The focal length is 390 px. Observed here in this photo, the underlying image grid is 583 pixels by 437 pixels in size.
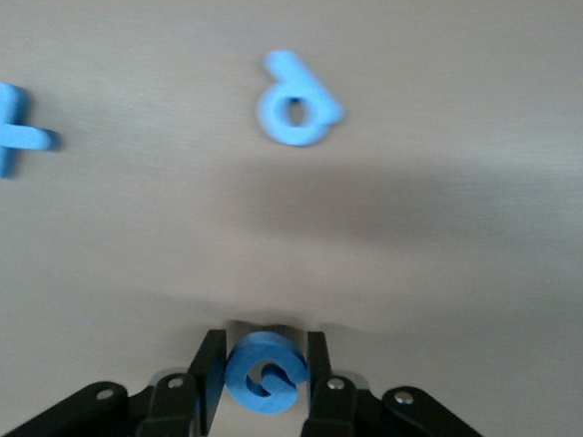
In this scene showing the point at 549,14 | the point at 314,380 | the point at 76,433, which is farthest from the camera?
the point at 549,14

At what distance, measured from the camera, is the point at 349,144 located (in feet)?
0.509

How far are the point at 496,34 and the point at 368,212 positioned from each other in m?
0.084

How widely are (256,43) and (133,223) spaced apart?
0.291 ft

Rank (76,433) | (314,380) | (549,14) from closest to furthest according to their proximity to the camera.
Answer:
1. (76,433)
2. (314,380)
3. (549,14)

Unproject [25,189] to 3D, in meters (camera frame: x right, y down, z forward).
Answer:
(-0.111, -0.012, 0.160)

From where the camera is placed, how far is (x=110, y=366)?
17.1cm

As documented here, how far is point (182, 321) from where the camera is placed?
0.550 ft

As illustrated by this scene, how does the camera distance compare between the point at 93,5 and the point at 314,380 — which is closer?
the point at 314,380

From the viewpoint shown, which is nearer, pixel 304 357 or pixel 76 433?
pixel 76 433

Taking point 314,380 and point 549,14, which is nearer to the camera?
point 314,380

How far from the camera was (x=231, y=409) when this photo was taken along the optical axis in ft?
0.570

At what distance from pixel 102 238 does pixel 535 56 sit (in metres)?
0.189

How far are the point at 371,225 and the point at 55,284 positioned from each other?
0.138 m

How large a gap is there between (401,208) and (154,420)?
0.116m

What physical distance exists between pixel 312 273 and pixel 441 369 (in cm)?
7.2

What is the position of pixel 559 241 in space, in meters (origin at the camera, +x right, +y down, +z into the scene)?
(0.111, 0.010, 0.160)

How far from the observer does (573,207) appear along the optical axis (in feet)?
0.517

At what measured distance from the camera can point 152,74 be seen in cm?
15.2

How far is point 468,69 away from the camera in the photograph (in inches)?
5.91

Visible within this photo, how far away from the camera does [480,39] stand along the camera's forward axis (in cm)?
14.8

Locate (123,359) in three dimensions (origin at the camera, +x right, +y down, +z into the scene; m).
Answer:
(-0.075, 0.063, 0.171)

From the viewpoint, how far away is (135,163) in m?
0.158
